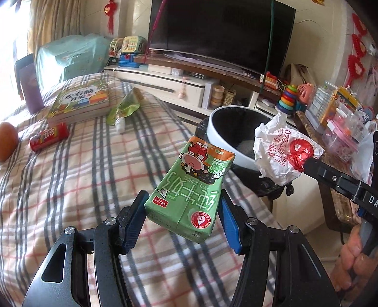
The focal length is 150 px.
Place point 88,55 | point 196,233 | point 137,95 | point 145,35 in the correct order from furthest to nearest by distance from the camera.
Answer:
point 145,35
point 88,55
point 137,95
point 196,233

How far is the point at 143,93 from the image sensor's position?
1.279ft

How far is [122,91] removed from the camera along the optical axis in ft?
1.25

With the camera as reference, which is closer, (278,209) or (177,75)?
(278,209)

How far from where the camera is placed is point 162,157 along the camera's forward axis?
22.4cm

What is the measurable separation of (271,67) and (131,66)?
127.0 centimetres

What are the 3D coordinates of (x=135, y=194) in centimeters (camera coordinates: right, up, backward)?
(-6.6, -5.1, -17.2)

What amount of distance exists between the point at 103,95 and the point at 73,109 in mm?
85

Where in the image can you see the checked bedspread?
(78,178)

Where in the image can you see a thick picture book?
[81,102]

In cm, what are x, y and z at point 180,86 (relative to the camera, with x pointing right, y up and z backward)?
(-6.1, 53.8, -112.2)

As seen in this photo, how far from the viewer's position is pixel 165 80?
44.85 inches

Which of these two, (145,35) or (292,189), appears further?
(145,35)

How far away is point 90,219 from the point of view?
13.4cm

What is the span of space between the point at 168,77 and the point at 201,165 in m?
1.19

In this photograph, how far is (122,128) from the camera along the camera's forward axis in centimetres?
24.8

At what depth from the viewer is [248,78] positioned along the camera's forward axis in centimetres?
97.3

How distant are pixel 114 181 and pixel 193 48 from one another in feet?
4.34

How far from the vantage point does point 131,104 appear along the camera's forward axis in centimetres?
28.5
